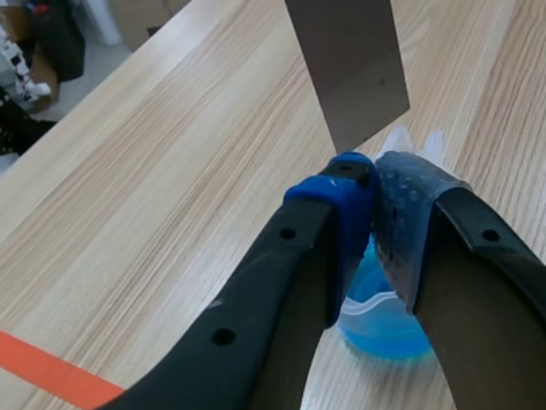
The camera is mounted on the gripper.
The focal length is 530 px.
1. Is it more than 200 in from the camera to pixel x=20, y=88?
no
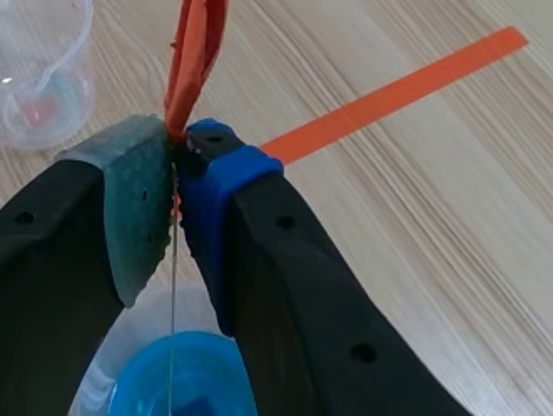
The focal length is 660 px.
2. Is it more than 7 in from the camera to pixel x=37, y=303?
no
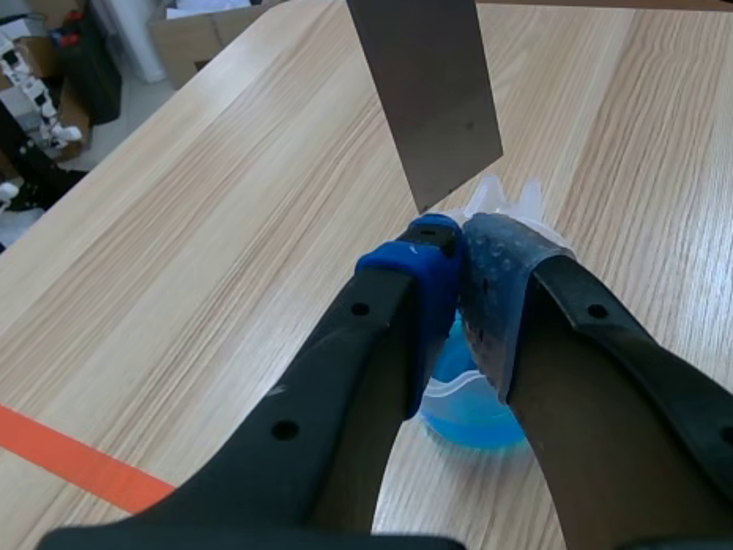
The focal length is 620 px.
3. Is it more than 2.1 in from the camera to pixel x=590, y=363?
yes
